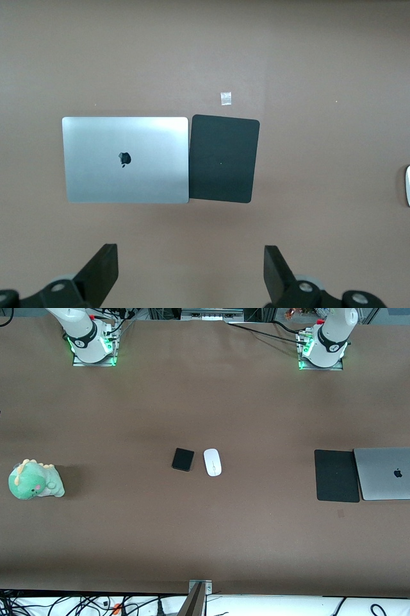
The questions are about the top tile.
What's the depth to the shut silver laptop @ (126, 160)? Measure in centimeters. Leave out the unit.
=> 59.8
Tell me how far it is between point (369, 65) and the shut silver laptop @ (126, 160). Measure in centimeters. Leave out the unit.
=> 62.2
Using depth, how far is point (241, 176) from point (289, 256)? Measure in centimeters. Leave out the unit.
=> 24.8
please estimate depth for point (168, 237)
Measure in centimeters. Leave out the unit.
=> 63.5
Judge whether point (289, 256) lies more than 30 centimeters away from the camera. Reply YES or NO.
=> YES
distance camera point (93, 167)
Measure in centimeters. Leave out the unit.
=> 60.2
